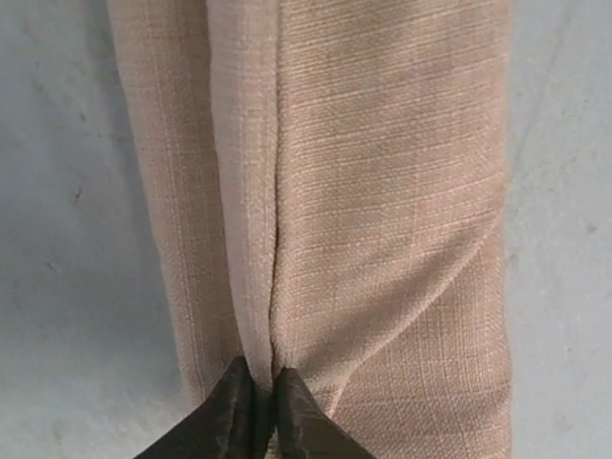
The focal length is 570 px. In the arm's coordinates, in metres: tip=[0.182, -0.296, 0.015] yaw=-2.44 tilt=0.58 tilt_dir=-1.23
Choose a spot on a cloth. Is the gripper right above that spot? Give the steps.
Cloth: pixel (316, 101)
Going straight down, the gripper lands at: (259, 369)
Offset right in the image ≈ 0.011 m
Offset up in the image ≈ 0.069 m
Image right, in the arm's axes = (cos(yaw), sin(yaw)) = (cos(-2.44), sin(-2.44)) = (-0.764, -0.645)
Image up, in the arm's axes = (-sin(yaw), cos(yaw)) = (0.645, -0.764)
Move = offset right × image right + offset up × image up = 0.011 × (-0.764, -0.645) + 0.069 × (0.645, -0.764) = (0.036, -0.060) m
Target = tip + move = (0.182, -0.296) + (0.036, -0.060) = (0.218, -0.356) m
Length of the move = √(0.036² + (-0.060)²) = 0.070 m
Lined up (within 0.02 m)? 0.070 ≥ 0.02, so no
